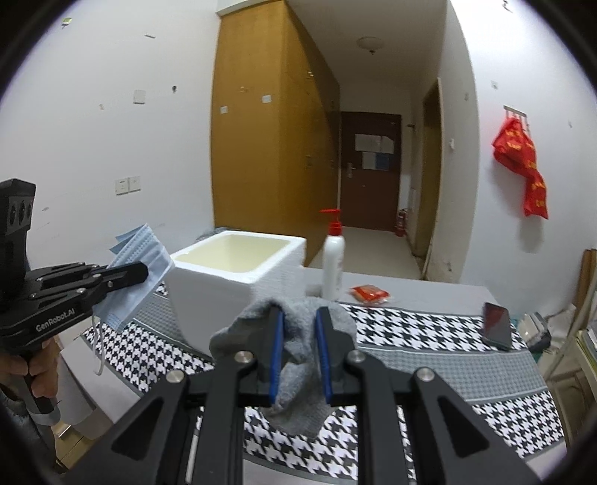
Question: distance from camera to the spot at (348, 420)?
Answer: 9 inches

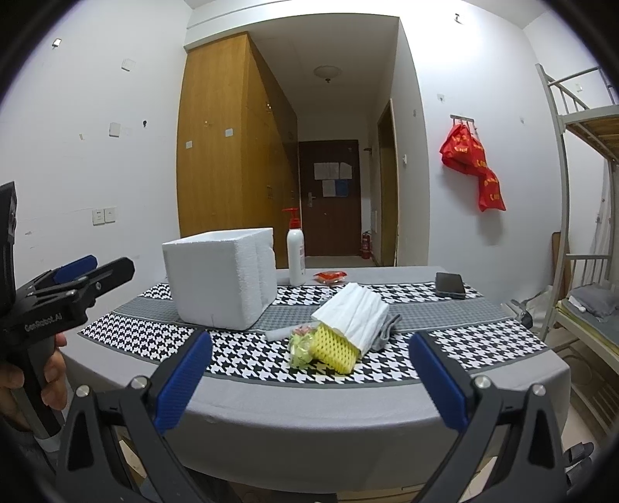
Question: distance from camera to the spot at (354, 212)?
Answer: 157 inches

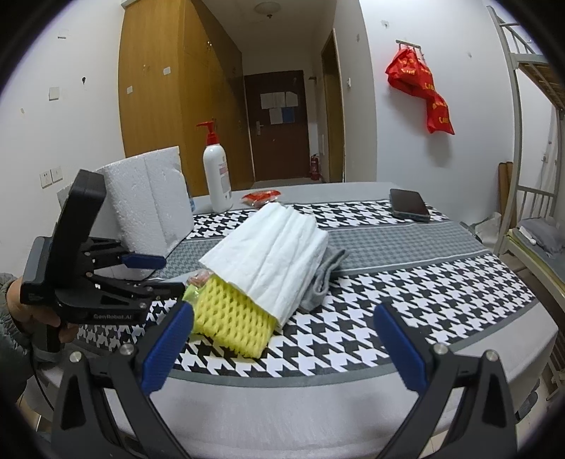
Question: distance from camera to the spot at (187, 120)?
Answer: 51 inches

